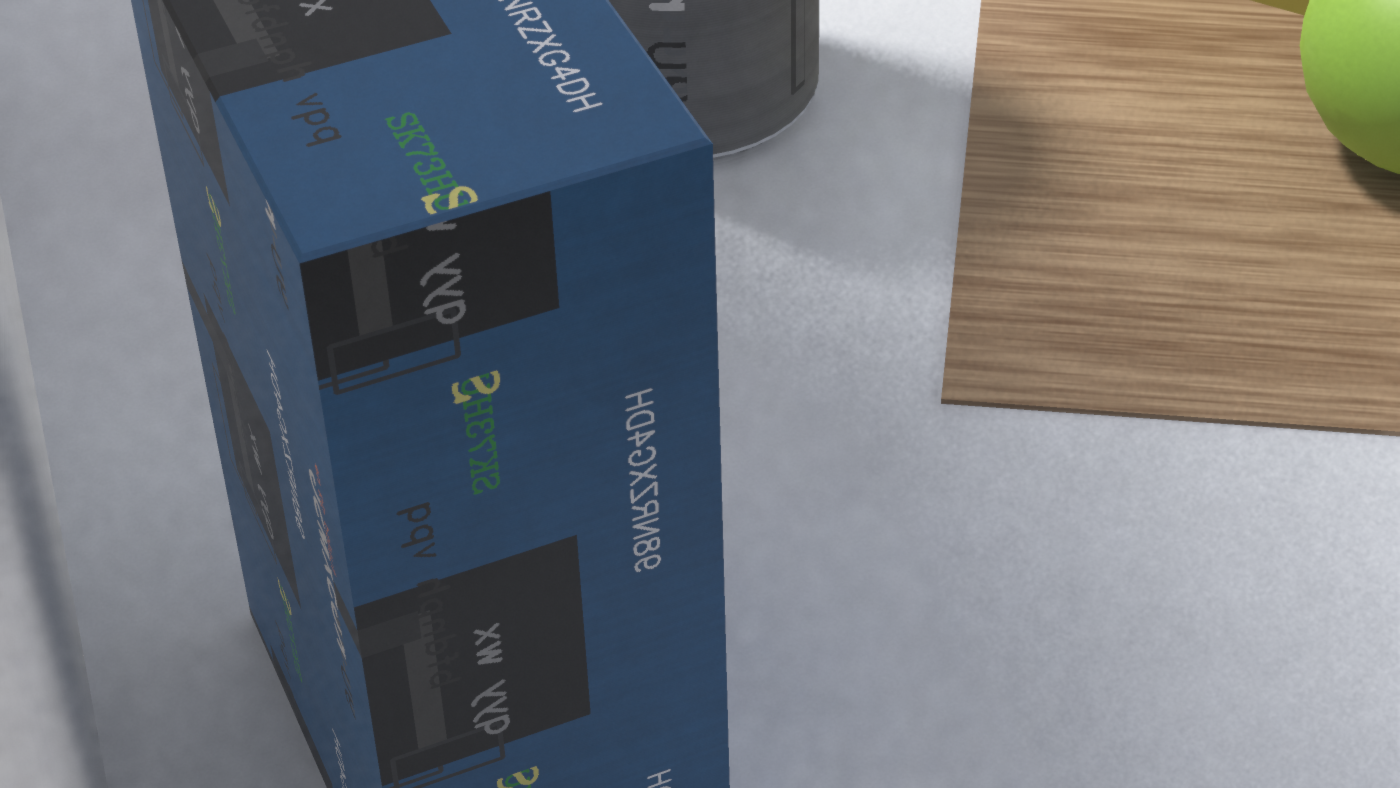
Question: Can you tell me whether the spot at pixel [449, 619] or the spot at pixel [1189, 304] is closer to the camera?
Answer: spot at pixel [449, 619]

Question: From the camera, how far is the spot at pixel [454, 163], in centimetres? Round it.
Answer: 39

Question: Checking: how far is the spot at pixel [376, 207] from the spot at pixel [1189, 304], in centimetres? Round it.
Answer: 27

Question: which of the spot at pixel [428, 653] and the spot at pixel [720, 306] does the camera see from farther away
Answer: spot at pixel [720, 306]

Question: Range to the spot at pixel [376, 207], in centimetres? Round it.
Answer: 38

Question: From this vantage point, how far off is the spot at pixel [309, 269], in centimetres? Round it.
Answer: 38

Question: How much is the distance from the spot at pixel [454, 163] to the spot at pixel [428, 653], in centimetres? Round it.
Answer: 9

